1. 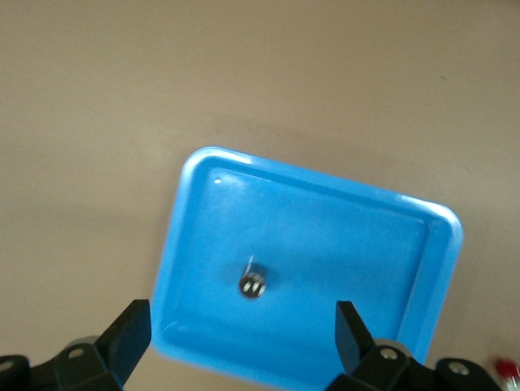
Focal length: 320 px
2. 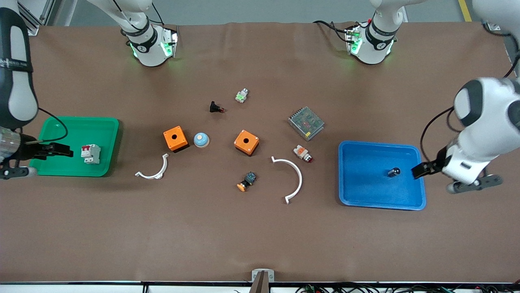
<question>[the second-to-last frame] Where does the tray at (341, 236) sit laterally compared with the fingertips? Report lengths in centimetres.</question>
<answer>right: 10.8</answer>
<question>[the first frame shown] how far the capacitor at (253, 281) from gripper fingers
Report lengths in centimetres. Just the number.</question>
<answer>19.0</answer>
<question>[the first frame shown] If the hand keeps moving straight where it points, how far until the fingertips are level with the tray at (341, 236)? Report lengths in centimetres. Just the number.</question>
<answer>22.7</answer>
